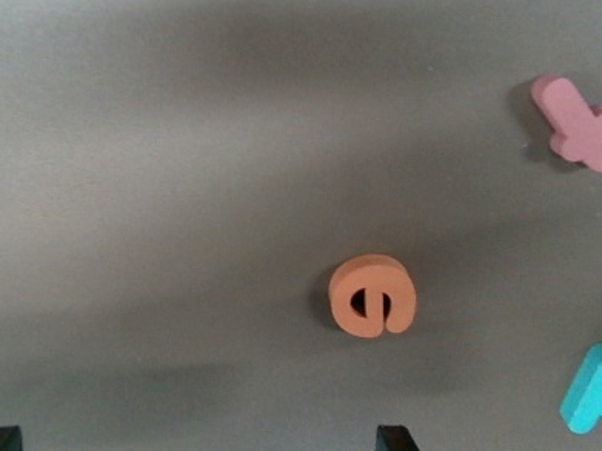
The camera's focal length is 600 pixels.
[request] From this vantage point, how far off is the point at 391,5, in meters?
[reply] 0.154 meters.
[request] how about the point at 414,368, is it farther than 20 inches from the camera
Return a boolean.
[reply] False
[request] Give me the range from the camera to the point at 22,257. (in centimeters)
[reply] 17.3 centimeters.
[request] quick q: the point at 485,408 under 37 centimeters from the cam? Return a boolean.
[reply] True
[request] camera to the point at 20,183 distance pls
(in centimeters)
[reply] 16.4 centimeters.
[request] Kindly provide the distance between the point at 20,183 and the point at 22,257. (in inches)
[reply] 0.9 inches.
